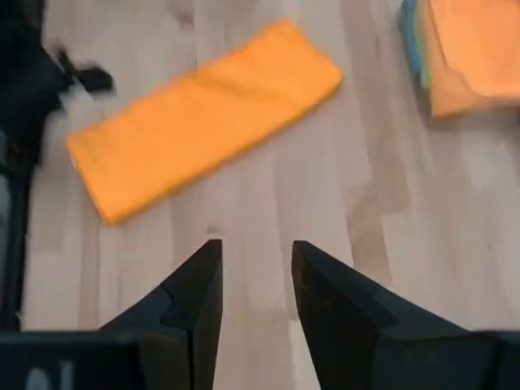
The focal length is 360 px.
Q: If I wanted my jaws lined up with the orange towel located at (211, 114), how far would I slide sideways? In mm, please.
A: 40 mm left
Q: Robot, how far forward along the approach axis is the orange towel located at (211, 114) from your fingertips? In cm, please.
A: 42.5 cm
